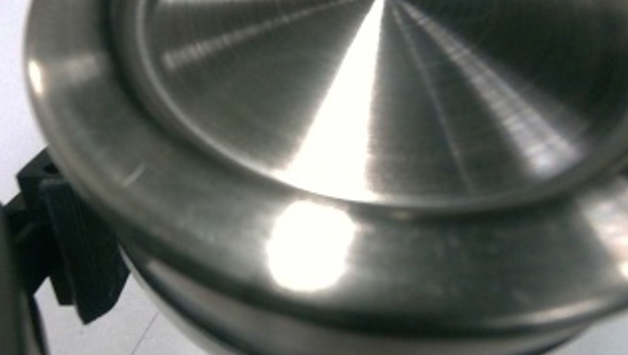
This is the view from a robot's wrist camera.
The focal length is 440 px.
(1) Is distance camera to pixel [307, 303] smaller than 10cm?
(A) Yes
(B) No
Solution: A
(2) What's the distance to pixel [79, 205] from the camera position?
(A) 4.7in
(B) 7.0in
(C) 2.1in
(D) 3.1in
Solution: D
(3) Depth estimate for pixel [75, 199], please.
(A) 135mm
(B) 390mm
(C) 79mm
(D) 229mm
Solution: C
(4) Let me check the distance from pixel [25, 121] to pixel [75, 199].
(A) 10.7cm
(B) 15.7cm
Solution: B
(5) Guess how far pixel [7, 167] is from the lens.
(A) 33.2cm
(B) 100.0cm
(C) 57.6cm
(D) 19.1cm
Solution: D
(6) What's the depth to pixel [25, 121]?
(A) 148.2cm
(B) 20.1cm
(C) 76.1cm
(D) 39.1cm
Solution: B
